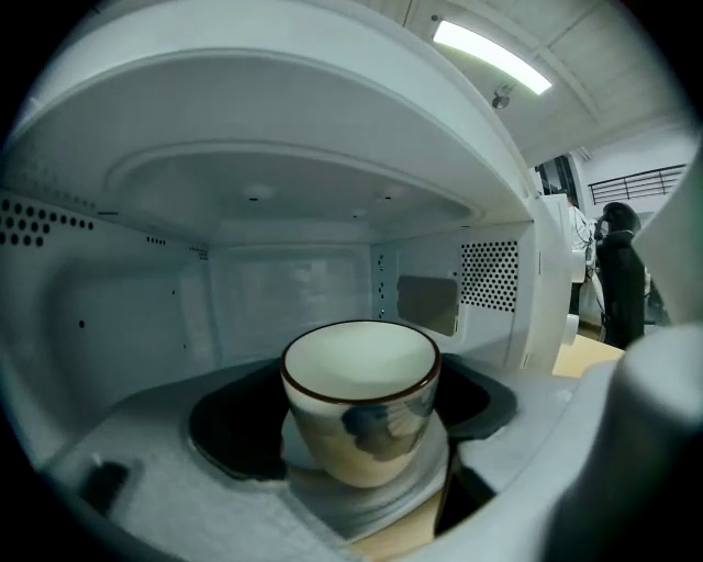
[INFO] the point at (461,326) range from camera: 7in
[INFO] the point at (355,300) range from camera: 13in
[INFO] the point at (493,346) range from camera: 5in
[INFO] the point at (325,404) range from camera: 3in
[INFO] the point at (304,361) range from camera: 4in
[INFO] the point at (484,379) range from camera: 3in
